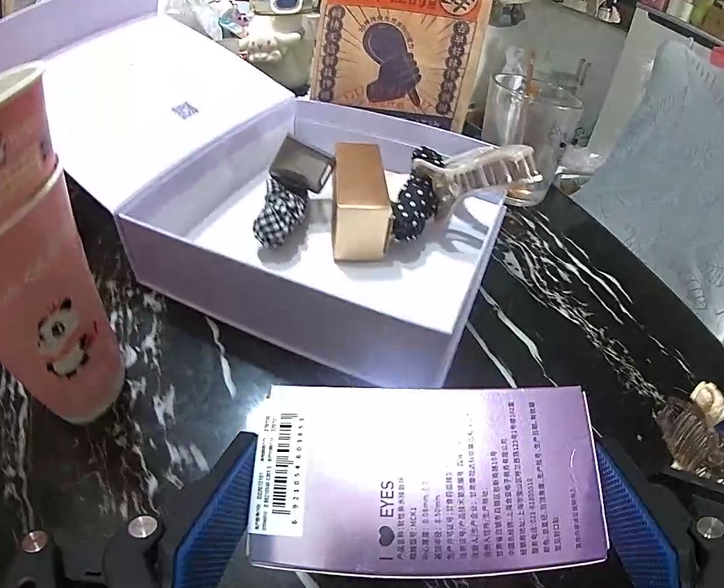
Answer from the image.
Which of the printed brown paper bag at (x=408, y=30) or the gold box at (x=360, y=211) is the shorter distance from the camera? Reply in plain English.

The gold box, I think.

Find the distance between the open lilac gift box at (x=314, y=329) and the camera. Reply in plain English.

Somewhere near 22 centimetres.

Estimate how far the open lilac gift box at (x=314, y=329) lies from the flat purple carton at (x=425, y=475) in the physical scene. Reply in plain English.

Close to 14 centimetres.

Less than 20 centimetres between the lens and the black marble counter at (x=564, y=350)?

No

